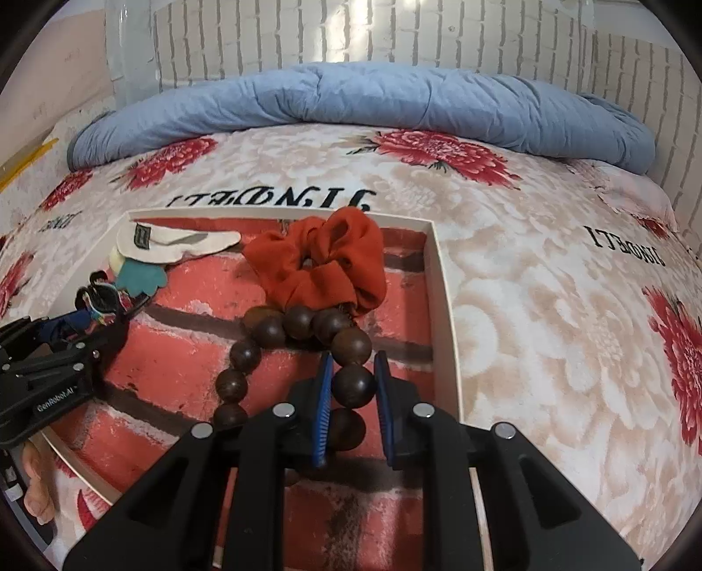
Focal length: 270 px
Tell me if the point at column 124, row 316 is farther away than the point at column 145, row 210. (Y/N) N.
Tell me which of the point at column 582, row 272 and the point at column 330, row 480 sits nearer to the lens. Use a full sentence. Looking at the point at column 582, row 272 and the point at column 330, row 480, the camera sits closer to the point at column 330, row 480.
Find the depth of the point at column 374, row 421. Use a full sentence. The point at column 374, row 421 lies at roughly 5.3 in from the camera.
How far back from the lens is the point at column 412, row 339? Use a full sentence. The range from the camera to the point at column 412, row 339 is 6.7 in.
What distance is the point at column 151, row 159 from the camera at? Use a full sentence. Relative to the camera, the point at column 151, row 159 sits at a depth of 18.1 in.
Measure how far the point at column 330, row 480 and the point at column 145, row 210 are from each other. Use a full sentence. Measured point to point, the point at column 330, row 480 and the point at column 145, row 210 are 11.8 in apart.
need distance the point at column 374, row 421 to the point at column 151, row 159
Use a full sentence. A straight line from the point at column 374, row 421 to the point at column 151, row 159 would be 27.7 in long.
